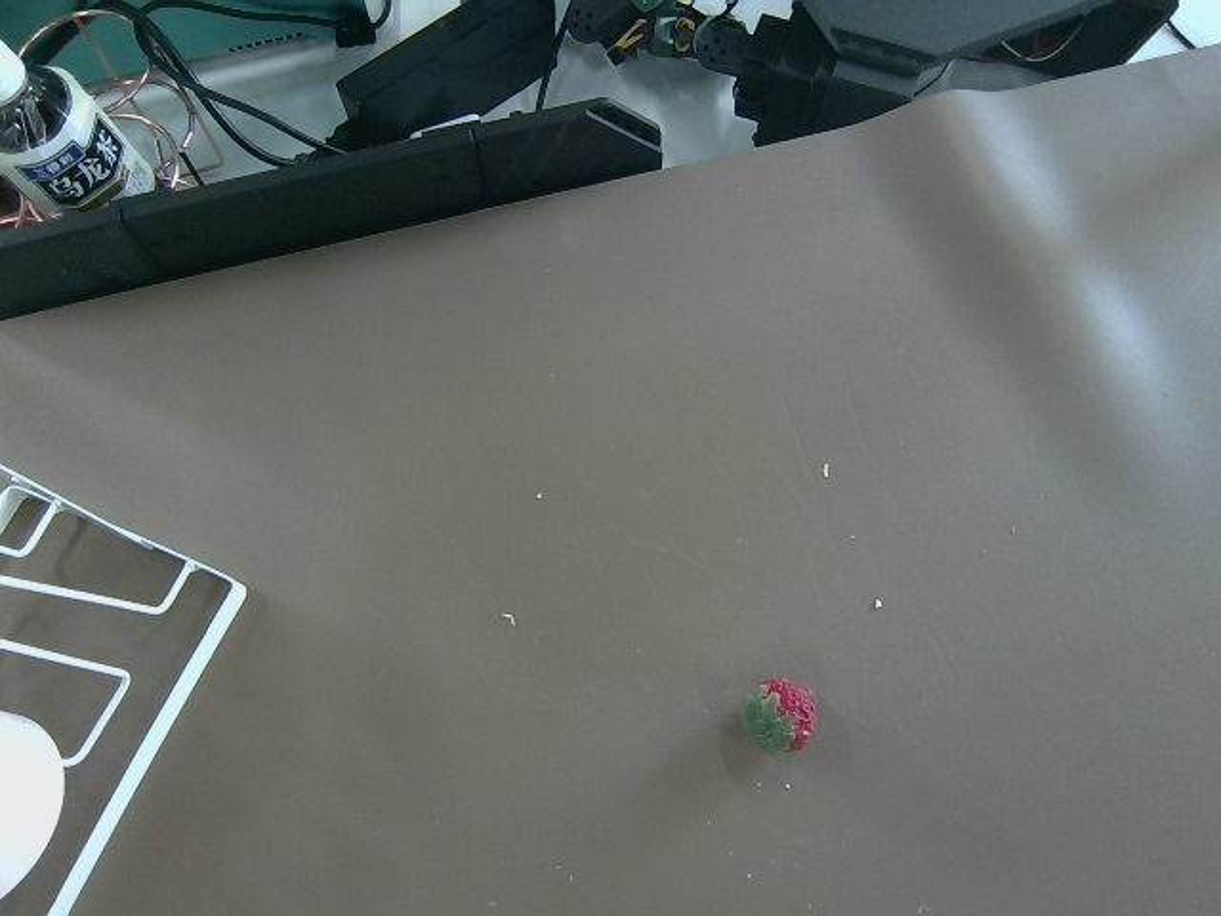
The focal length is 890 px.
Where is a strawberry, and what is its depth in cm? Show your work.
Location: (783, 707)
Edge pixels: (780, 678), (780, 752)
Size in pixels = 752 - 678 = 74 px
Actual size ≈ 3.1 cm
Depth = focal length * actual size / size in pixels = 890 * 3.1 / 74 = 37.3 cm
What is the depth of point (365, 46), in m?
0.675
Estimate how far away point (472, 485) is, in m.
0.450
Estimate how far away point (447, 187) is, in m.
0.493
